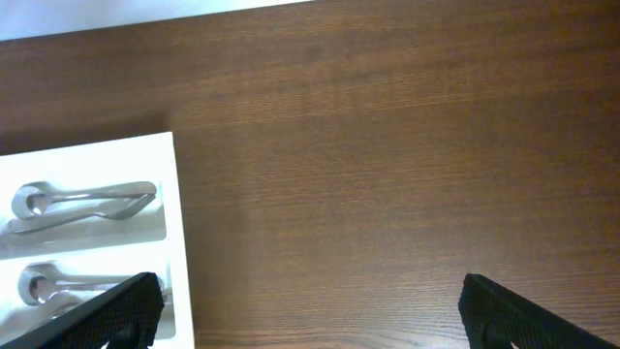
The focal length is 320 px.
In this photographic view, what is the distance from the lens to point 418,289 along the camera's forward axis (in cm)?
35.6

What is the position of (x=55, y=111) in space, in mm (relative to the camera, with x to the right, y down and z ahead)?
(-329, -82, 407)

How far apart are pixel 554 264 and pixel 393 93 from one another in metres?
0.264

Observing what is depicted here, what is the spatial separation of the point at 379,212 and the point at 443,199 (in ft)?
0.247

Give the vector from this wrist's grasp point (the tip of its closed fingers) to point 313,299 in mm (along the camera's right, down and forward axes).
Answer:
(7, 111, 268)

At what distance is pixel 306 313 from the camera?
362mm

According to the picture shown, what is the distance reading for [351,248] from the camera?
365 mm

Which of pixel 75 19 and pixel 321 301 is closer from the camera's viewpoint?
pixel 321 301

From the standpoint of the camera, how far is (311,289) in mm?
364

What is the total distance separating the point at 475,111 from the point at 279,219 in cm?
26.5

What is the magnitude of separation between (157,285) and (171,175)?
264mm

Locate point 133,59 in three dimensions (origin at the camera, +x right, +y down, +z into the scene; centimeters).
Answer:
(-22.7, -14.8, 40.7)

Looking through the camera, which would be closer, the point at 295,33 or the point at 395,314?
the point at 395,314

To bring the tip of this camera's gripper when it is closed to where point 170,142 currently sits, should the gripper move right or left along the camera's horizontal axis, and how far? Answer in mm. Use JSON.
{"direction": "left", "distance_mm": 147}

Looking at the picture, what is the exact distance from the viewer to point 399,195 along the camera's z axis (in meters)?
0.367

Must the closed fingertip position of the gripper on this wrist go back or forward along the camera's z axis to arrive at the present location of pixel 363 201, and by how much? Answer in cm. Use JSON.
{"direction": "forward", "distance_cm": 27.5}

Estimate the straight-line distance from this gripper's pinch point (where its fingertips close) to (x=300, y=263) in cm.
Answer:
28.2

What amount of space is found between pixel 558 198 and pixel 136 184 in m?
0.497

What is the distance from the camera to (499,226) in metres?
0.356

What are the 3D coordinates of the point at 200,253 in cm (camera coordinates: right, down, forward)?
(-12.9, 9.6, 37.7)

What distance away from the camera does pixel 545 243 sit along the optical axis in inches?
13.81

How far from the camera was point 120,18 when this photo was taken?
401mm

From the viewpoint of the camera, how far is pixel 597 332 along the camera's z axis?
1.113 ft

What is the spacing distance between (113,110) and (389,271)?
0.397m

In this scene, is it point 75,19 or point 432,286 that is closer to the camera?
point 432,286
